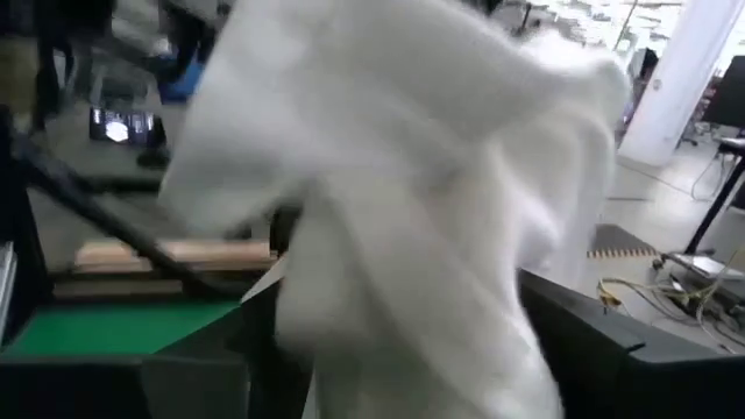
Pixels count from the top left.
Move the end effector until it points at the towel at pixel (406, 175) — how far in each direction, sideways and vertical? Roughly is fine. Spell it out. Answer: left: zero centimetres, then up: three centimetres
